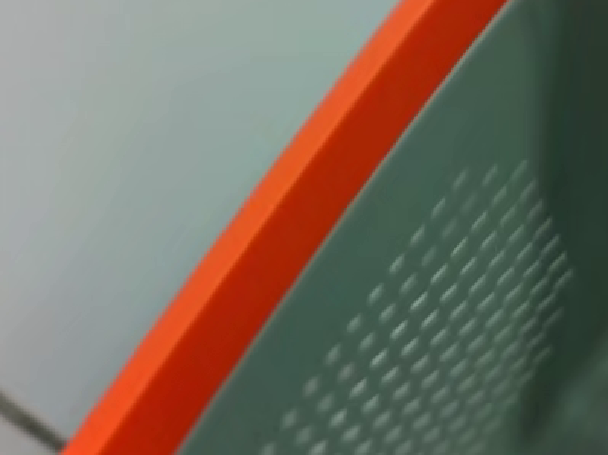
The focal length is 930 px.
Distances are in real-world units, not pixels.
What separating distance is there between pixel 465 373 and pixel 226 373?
0.358 ft

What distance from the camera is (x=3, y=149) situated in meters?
0.232

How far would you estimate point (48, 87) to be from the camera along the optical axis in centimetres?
23.6

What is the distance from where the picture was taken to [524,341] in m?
0.324

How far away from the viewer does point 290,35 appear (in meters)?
0.300

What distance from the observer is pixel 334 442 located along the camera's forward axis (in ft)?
0.863

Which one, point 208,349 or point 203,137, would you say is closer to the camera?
point 208,349

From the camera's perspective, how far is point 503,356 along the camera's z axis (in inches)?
12.52

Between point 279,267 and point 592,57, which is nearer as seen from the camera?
point 279,267

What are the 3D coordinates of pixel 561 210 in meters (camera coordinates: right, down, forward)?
(0.082, -0.006, 0.307)

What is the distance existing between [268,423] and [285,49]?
12.5cm

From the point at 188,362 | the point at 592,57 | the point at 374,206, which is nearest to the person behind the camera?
the point at 188,362

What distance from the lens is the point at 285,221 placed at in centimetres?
21.8

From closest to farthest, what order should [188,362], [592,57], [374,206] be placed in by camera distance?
[188,362] → [374,206] → [592,57]

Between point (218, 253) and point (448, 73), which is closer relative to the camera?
point (218, 253)

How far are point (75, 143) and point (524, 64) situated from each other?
12.6cm

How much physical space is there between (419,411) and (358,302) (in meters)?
0.059

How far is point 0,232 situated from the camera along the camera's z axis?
241 millimetres

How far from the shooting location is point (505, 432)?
33.7 cm

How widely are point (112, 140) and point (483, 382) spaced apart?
14.7cm

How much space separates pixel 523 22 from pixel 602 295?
0.130 metres

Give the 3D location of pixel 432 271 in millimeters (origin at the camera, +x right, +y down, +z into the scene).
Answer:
(37, 13, 272)

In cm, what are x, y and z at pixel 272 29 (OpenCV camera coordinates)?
(-1.0, -6.3, 29.3)
